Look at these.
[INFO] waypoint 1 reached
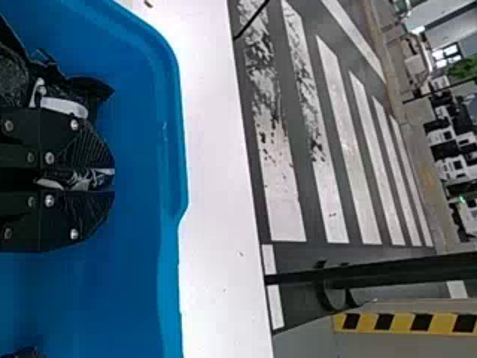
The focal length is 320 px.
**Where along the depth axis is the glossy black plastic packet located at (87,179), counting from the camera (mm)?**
Somewhere near 167 mm.

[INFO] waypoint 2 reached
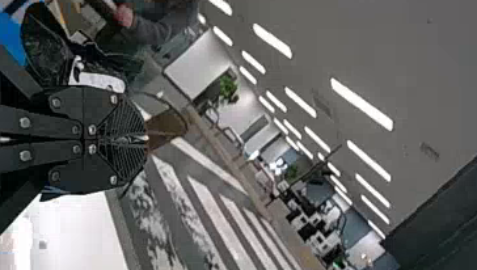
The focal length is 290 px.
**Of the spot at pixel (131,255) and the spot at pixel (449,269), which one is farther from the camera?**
The spot at pixel (131,255), by depth.

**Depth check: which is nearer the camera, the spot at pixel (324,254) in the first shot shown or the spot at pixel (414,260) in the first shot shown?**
The spot at pixel (414,260) in the first shot shown is in front.

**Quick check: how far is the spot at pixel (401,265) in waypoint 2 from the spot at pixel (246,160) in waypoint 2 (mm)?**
My estimate is 6894 mm.

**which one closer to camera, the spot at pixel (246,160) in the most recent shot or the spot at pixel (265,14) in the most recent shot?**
The spot at pixel (265,14) in the most recent shot, it seems.

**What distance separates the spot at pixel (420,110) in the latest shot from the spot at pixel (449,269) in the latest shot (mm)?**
Roughly 2562 mm in a straight line.

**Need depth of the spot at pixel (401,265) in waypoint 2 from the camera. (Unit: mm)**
The depth is 1177 mm.

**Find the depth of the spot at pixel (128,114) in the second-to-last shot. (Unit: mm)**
Depth: 205 mm.

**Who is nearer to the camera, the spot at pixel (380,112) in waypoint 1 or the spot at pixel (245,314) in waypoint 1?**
The spot at pixel (245,314) in waypoint 1, it seems.

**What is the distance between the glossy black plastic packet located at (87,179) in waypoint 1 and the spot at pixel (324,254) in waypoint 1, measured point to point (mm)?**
It comes to 2196 mm.

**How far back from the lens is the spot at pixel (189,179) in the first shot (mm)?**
I'd say 299 mm.

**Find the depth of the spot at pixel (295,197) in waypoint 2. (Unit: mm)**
It's 7831 mm away.

